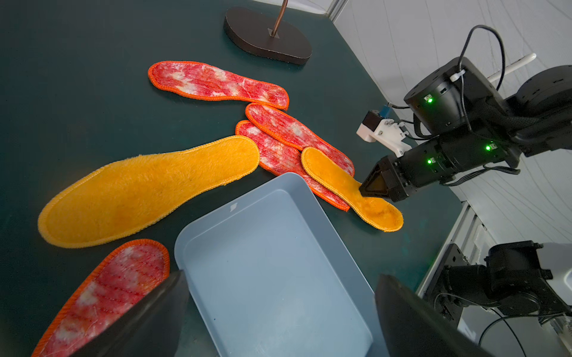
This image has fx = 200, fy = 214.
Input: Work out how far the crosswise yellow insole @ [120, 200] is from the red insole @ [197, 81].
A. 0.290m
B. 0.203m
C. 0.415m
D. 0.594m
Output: B.
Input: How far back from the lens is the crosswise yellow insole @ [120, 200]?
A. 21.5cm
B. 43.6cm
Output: A.
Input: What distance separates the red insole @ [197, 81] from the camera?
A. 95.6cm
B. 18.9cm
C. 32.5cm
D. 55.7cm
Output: C.
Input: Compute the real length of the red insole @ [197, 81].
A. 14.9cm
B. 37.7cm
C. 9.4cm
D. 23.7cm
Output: D.
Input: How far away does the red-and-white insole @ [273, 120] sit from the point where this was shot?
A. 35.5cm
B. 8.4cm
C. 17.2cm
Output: A.
